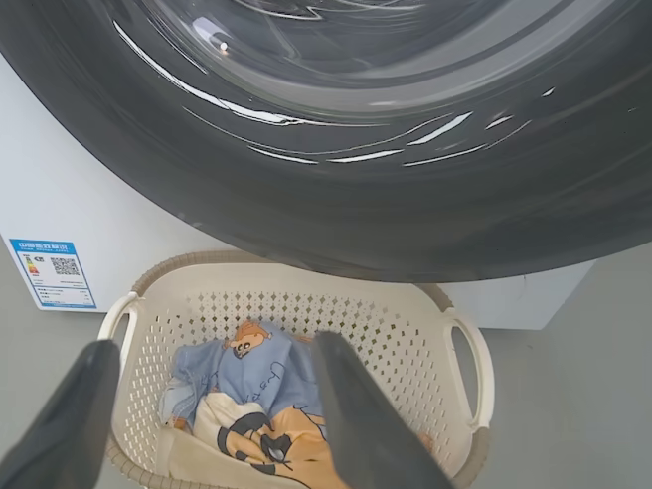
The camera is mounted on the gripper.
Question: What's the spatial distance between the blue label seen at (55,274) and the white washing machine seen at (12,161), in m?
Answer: Just about 0.140 meters.

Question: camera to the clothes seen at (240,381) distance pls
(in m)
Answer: It's roughly 0.441 meters from the lens.

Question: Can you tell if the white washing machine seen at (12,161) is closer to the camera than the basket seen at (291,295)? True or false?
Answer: true

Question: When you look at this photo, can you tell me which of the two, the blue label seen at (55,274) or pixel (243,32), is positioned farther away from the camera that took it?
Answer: The more distant is the blue label seen at (55,274).

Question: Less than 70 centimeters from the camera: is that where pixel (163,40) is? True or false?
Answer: true

